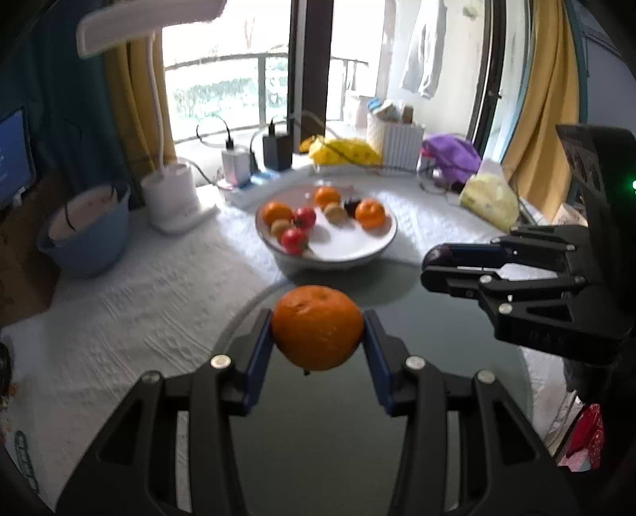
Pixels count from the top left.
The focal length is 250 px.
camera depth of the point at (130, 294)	21.9 cm
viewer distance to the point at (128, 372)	15.5 cm
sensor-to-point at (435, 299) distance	23.9 cm
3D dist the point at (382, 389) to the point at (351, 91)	236.5 cm
